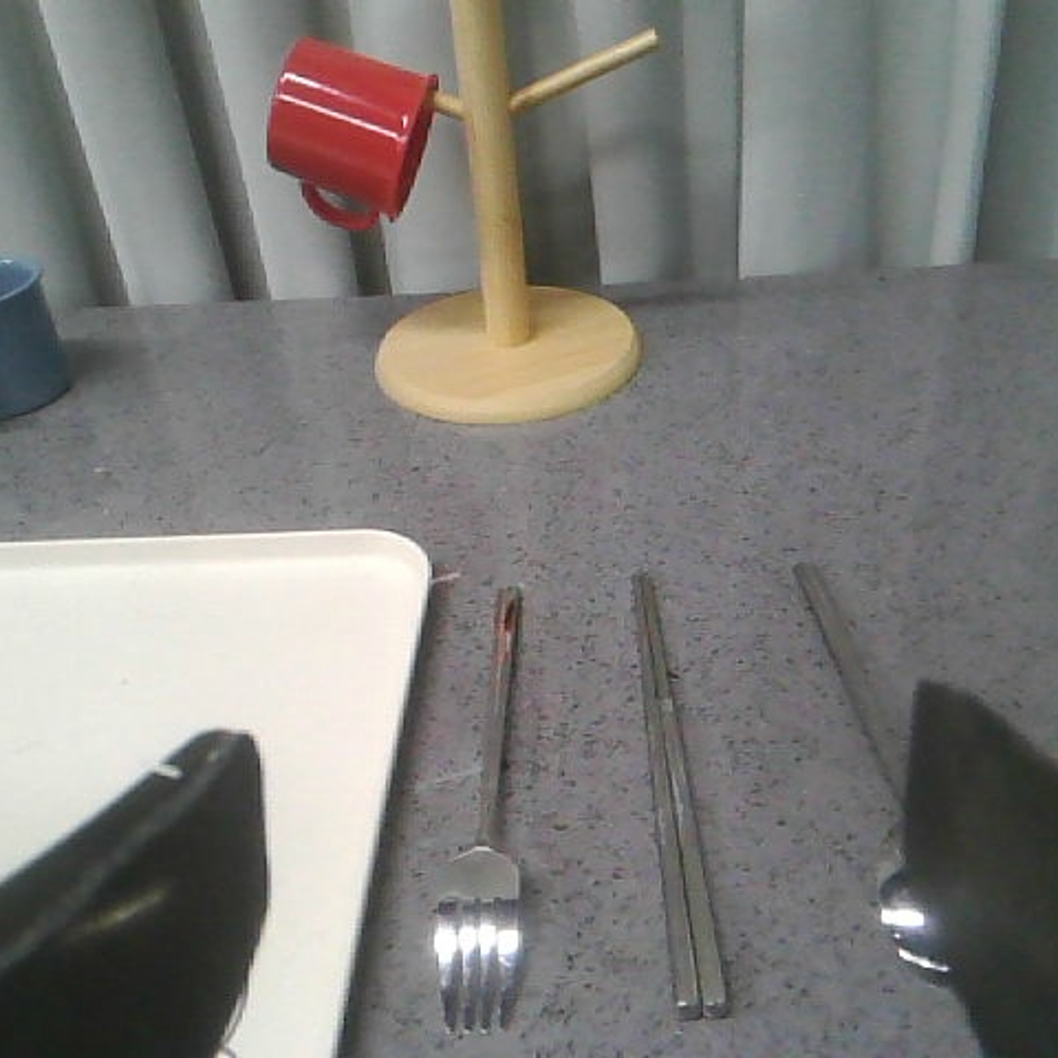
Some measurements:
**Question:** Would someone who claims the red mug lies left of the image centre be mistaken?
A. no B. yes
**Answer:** A

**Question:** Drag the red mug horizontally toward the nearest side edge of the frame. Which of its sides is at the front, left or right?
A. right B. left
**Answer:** B

